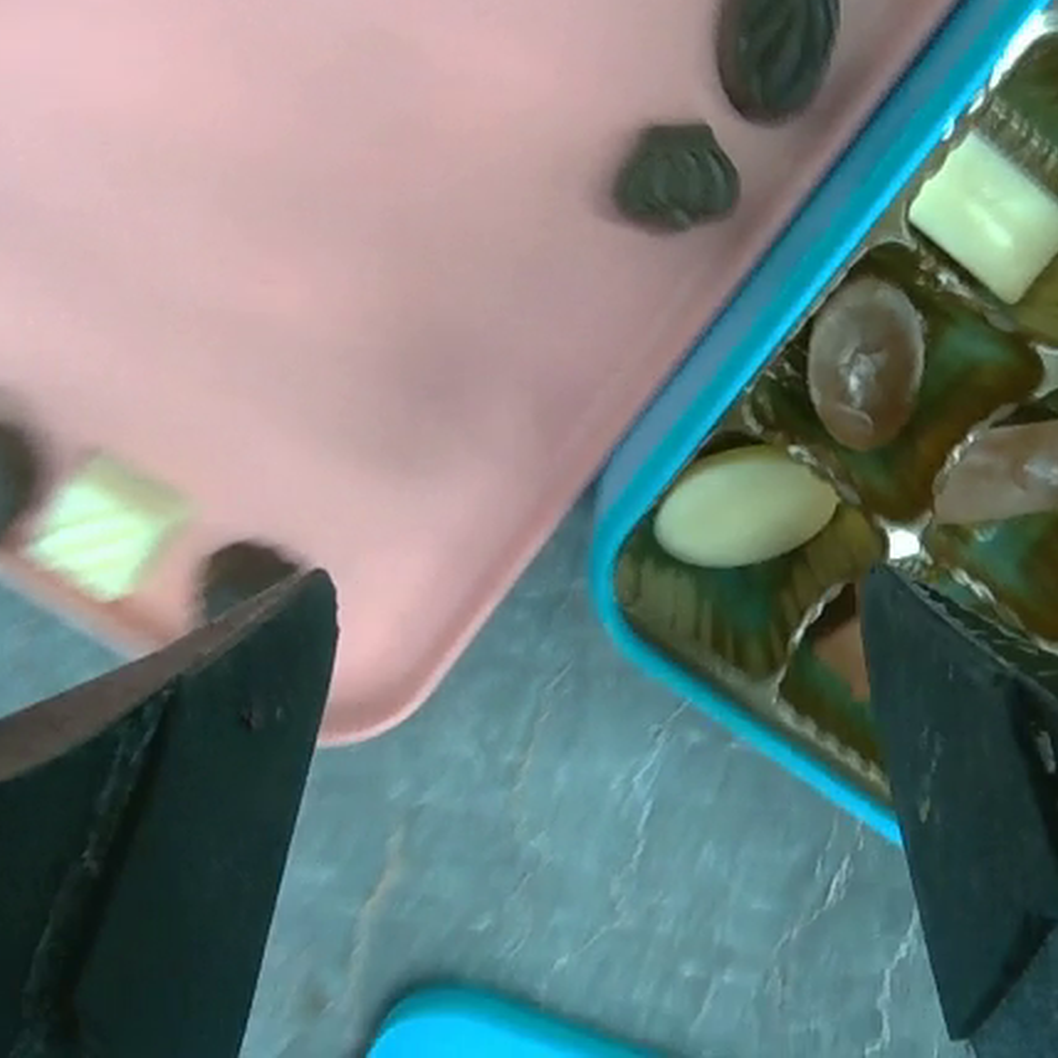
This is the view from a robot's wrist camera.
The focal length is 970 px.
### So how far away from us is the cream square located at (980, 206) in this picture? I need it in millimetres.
192

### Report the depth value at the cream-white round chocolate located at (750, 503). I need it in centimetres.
21.0

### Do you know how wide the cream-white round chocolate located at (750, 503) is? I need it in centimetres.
2.7

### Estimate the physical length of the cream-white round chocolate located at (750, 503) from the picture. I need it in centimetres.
3.9

